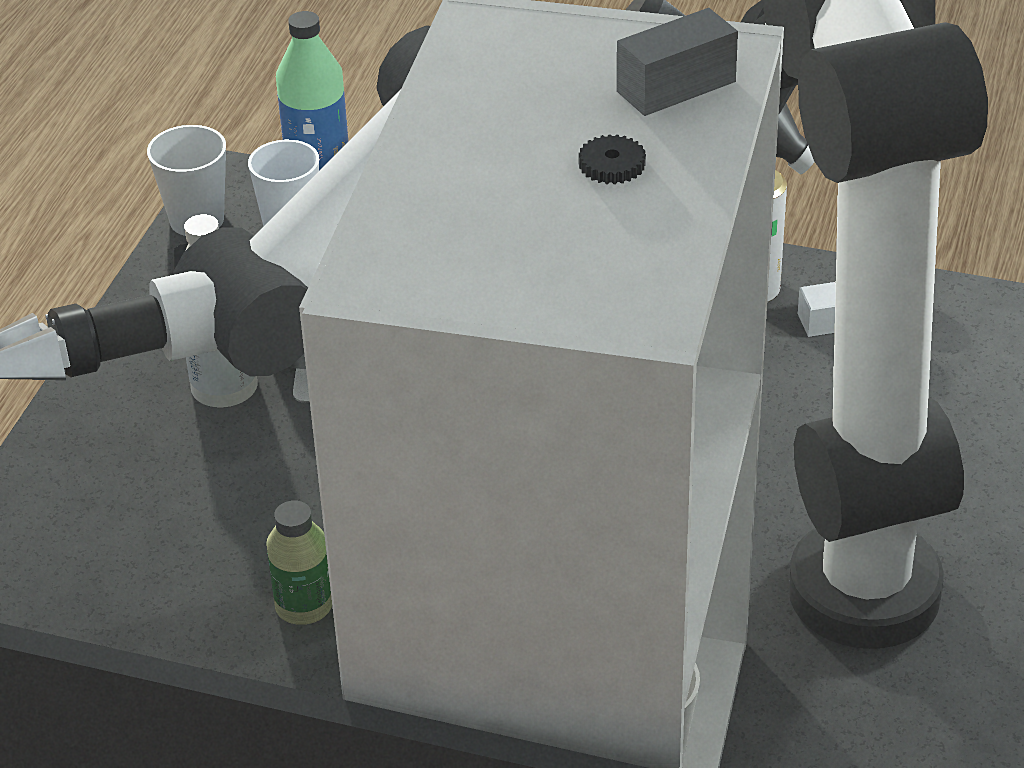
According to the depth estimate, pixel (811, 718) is 1.89 meters from the camera.
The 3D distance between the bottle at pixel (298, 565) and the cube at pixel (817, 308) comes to 0.59 meters.
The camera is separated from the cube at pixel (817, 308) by 2.22 meters.
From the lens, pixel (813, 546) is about 1.99 meters away.
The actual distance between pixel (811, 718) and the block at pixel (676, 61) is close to 0.65 meters.
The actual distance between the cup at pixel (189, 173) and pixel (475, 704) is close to 0.93 meters.
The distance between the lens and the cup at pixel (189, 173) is 2.32 meters.
